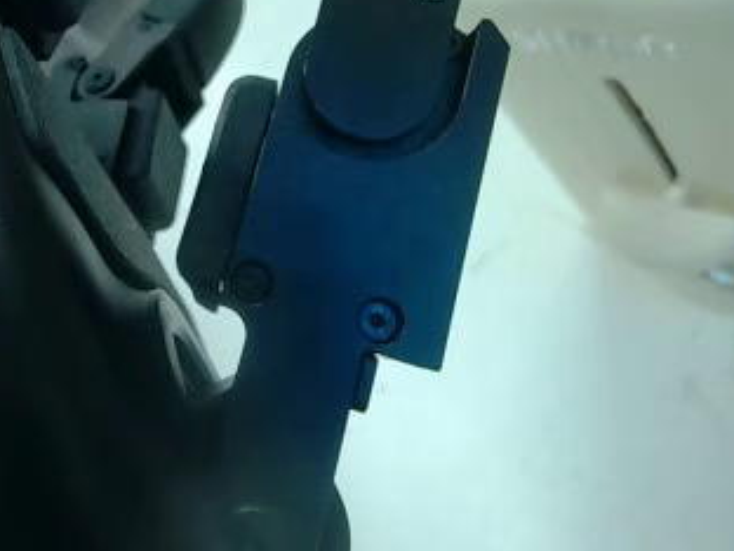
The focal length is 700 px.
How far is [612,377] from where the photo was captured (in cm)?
22.5

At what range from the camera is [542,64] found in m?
0.143

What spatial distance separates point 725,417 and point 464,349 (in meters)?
0.075

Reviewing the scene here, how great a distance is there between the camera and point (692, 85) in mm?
127

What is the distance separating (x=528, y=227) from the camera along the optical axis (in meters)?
0.260

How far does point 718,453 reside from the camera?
0.204 m

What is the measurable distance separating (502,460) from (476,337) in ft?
0.132

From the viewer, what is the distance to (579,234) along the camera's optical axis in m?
0.248

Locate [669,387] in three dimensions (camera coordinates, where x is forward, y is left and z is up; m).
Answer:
(0.216, -0.079, -0.029)

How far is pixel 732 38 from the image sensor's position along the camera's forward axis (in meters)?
0.114

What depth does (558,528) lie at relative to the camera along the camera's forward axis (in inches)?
8.54

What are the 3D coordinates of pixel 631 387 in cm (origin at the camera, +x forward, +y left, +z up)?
(22.1, -7.2, -3.0)

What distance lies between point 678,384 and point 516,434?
0.153 feet

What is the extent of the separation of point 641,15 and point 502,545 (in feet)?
0.517

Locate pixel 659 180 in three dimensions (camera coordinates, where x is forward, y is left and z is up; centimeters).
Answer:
(16.0, -6.0, 2.1)

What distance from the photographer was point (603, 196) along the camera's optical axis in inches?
6.96

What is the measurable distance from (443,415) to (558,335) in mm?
45
